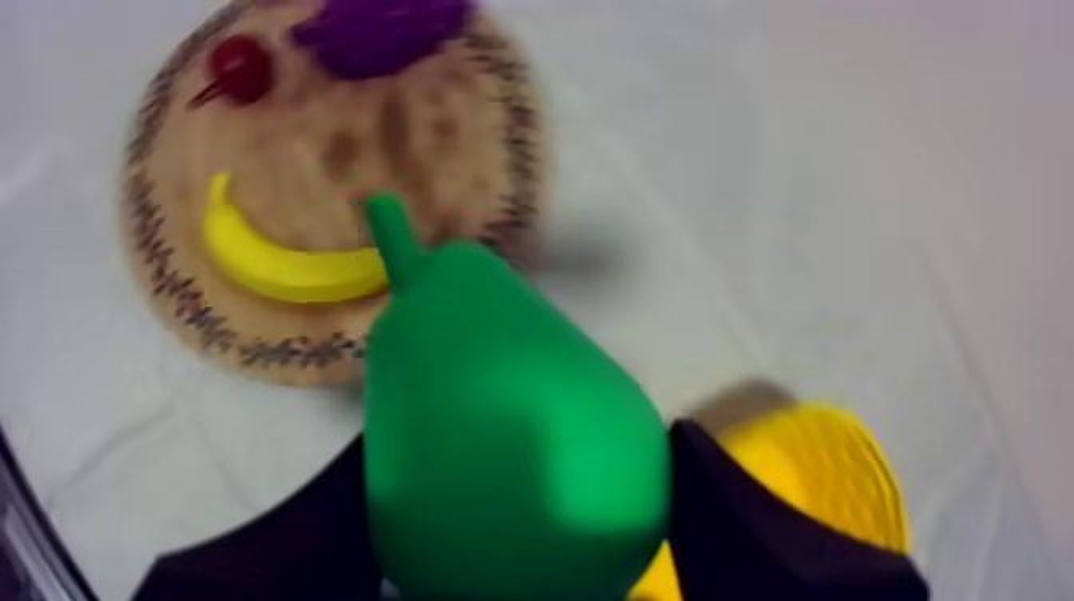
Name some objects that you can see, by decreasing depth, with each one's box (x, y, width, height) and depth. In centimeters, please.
1. round wooden plate: [121, 0, 422, 385], 40.5 cm
2. yellow toy fruit: [718, 404, 191, 149], 38.8 cm
3. red toy cherry: [189, 35, 86, 74], 35.1 cm
4. yellow toy banana: [203, 173, 184, 131], 34.4 cm

